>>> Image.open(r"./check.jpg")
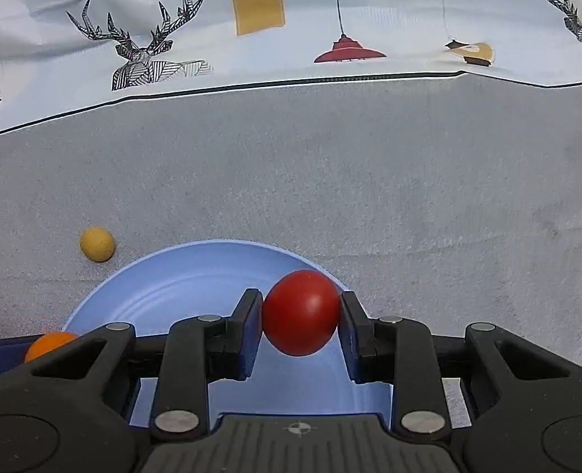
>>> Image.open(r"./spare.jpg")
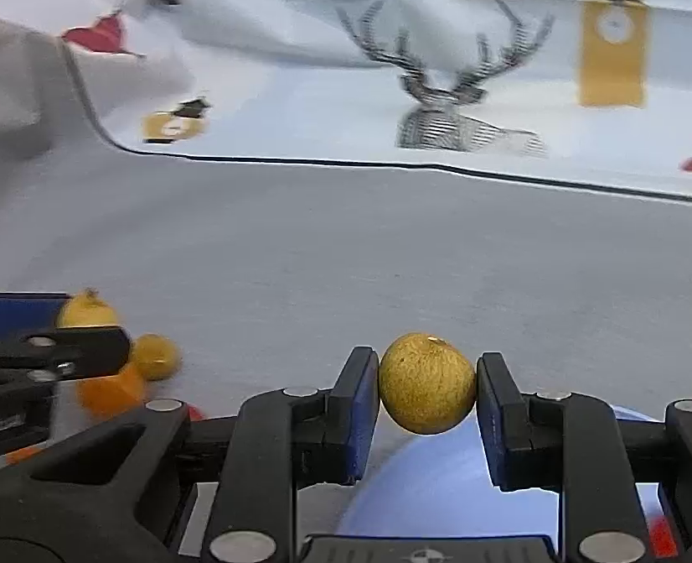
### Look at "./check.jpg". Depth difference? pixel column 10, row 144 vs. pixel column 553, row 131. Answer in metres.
0.052 m

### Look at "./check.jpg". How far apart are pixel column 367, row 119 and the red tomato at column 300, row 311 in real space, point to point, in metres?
0.271 m

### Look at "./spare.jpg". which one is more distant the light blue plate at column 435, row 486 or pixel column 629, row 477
the light blue plate at column 435, row 486

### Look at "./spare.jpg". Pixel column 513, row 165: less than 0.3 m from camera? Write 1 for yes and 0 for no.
0

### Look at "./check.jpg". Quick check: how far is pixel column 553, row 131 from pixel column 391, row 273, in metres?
0.236 m

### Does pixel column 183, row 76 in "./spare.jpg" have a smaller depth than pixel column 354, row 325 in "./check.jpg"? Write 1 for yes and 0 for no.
0

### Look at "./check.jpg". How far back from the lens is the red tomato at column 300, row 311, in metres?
0.135 m

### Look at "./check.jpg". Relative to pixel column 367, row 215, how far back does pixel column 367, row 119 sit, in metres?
0.062 m

